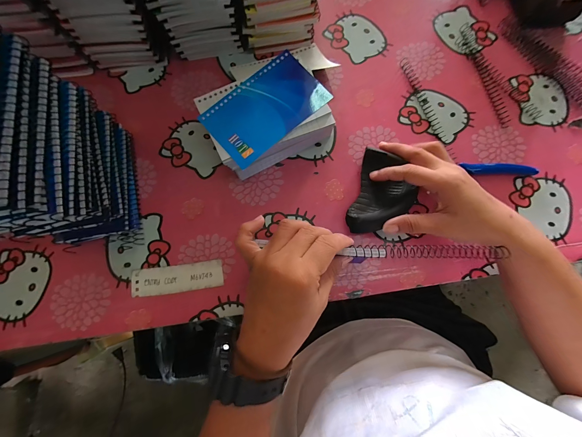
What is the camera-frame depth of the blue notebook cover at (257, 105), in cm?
27.3
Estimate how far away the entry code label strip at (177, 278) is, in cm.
29.4
